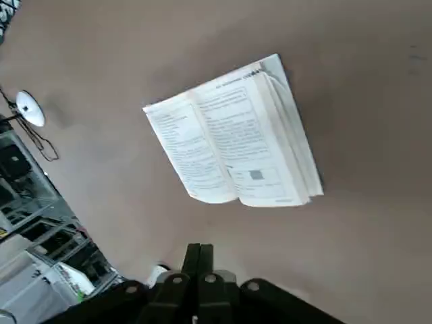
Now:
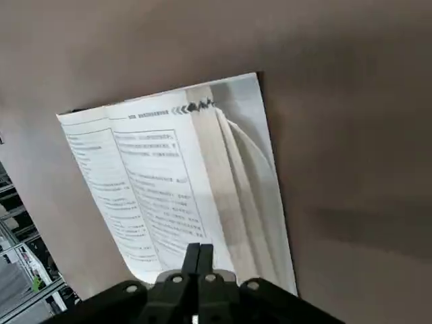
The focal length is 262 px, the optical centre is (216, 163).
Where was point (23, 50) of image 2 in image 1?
[102, 73]
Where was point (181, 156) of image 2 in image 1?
[248, 99]
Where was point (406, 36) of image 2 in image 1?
[334, 28]
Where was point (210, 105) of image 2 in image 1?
[260, 71]
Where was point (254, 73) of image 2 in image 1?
[276, 54]
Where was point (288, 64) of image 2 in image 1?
[291, 46]
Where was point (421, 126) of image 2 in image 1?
[347, 59]
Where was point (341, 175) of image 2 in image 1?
[323, 90]
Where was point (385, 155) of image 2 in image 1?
[338, 75]
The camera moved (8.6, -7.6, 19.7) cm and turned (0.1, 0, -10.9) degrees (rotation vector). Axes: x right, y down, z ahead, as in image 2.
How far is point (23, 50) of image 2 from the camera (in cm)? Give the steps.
In image 1: (102, 73)
Lens distortion: small
Corrected for the turn = (102, 73) rotated by (-0.1, 0, 10.9) degrees = (121, 54)
Shift in x = 121 - 23 = 98 px
Pixels from centre = 121 - 216 = -95 px
Depth = (focal length · move right - pixels from centre · move ahead) / shift = (262 · 8.6 - (-95) · 19.7) / 98 = (2253.2 - (-1871.5)) / 98 = 4124.7 / 98 = 42.1 cm
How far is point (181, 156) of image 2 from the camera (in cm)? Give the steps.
In image 1: (248, 99)
Lens distortion: small
Corrected for the turn = (248, 99) rotated by (-0.1, 0, 10.9) degrees = (259, 107)
Shift in x = 259 - 181 = 78 px
Pixels from centre = 259 - 216 = 43 px
Depth = (focal length · move right - pixels from centre · move ahead) / shift = (262 · 8.6 - 43 · 19.7) / 78 = (2253.2 - 847.1) / 78 = 1406.1 / 78 = 18.0 cm
